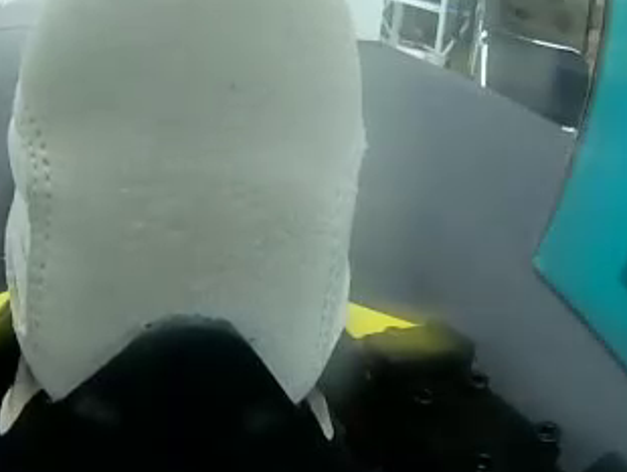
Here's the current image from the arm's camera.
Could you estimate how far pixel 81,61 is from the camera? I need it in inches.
1.9 in.
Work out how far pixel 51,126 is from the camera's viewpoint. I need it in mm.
52 mm.
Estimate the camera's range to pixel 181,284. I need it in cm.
6.2 cm.
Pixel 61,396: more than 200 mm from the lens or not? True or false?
False.
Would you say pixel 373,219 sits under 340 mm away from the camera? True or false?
True.
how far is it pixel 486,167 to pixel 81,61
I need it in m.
0.290 m.
